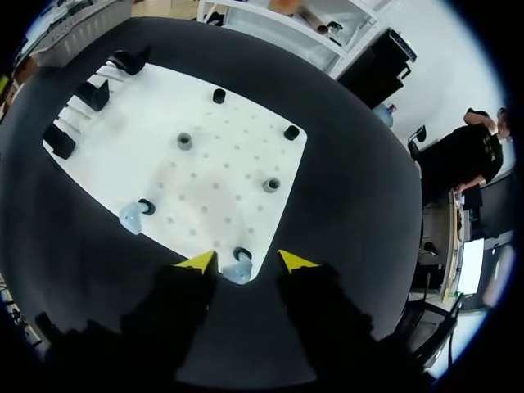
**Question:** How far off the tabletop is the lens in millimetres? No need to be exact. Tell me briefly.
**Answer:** The camera is at 138 mm.

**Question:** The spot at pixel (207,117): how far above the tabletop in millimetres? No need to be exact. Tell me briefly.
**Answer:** Its height is 0 mm.

